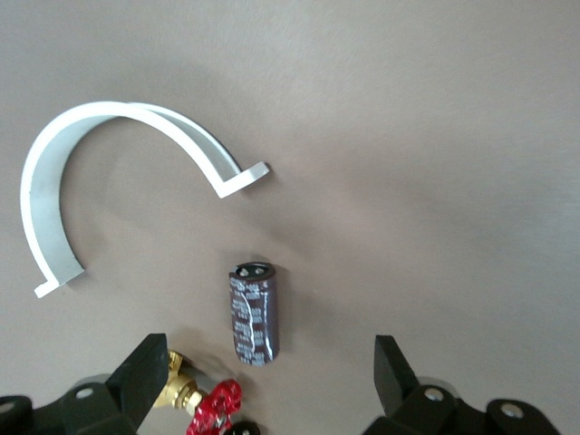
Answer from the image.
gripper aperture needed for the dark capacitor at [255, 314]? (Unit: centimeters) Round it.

3 centimeters

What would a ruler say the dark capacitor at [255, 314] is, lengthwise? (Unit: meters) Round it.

0.07 meters

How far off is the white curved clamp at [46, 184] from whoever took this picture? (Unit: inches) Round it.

10 inches

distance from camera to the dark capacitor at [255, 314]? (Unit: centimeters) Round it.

22 centimeters

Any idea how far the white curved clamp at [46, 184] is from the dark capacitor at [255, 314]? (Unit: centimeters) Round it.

17 centimeters

